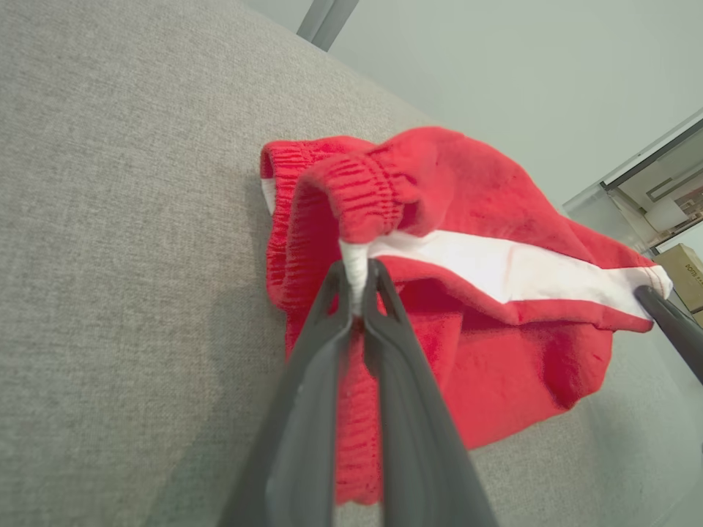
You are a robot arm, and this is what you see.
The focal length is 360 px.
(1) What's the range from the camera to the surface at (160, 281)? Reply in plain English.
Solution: The surface at (160, 281) is at a depth of 0.123 metres.
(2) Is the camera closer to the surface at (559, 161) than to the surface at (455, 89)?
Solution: nope
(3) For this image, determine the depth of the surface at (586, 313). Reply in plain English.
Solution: Measured from the camera, the surface at (586, 313) is 0.205 metres away.
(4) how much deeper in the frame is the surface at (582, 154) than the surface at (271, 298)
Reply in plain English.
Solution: Measured from the camera, the surface at (582, 154) sits behind the surface at (271, 298) by 0.789 metres.
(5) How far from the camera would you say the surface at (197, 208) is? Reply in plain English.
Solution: Along the camera's viewing axis, the surface at (197, 208) is 0.145 metres out.
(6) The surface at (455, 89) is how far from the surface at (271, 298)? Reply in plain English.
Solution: Measured point to point, the surface at (271, 298) and the surface at (455, 89) are 0.745 metres apart.
